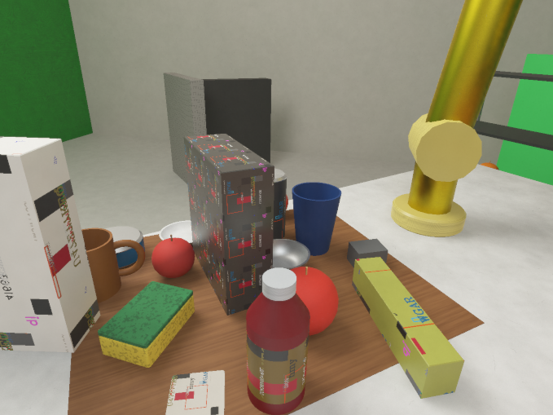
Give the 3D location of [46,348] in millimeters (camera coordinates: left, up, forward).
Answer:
(254, -155, 405)

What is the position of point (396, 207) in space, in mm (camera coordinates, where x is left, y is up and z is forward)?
(-240, 0, 700)

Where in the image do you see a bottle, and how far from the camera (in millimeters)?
(277,344), 304 millimeters

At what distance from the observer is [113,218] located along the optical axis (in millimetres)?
2267

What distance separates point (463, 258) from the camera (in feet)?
1.953

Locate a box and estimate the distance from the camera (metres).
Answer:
(230, 216), 0.406 metres

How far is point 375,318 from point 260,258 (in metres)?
0.165

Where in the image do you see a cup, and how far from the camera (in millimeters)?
[315, 214], 551 millimeters

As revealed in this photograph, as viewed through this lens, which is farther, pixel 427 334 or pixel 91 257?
pixel 91 257

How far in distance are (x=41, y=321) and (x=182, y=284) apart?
0.571 ft

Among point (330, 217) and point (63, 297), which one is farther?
point (330, 217)

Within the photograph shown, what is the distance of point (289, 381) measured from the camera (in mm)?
326

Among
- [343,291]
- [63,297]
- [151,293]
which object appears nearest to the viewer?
[63,297]

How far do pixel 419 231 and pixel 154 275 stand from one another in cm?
47.2

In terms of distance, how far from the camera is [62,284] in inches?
14.92

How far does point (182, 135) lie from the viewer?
267.0cm

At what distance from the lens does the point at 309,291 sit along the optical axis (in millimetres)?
399

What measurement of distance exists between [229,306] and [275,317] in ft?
0.550

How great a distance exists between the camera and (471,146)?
23.12 inches

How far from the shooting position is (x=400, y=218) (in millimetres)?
686
